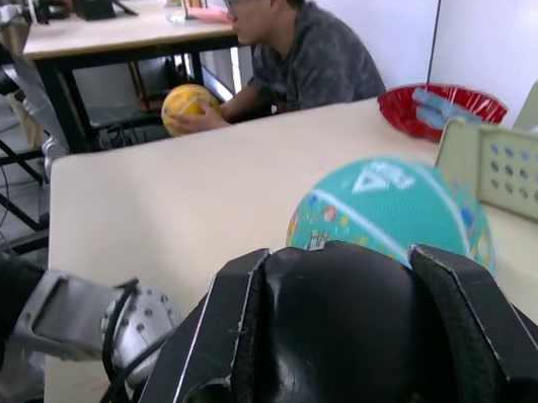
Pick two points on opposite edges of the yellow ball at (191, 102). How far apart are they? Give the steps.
Actual size ~ 17.7 cm
Endpoints: (162, 119), (210, 93)
Size in pixels = sqrt((210 - 162)**2 + (119 - 93)**2) = 55 px
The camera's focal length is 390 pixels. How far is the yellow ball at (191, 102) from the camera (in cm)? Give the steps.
Depth = focal length * actual size / size in pixels = 390 * 17.7 / 55 = 125.5 cm
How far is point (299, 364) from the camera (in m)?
0.067
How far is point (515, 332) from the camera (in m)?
0.060
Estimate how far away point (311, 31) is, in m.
1.110
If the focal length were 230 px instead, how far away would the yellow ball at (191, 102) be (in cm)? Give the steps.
Depth = focal length * actual size / size in pixels = 230 * 17.7 / 55 = 74.0 cm
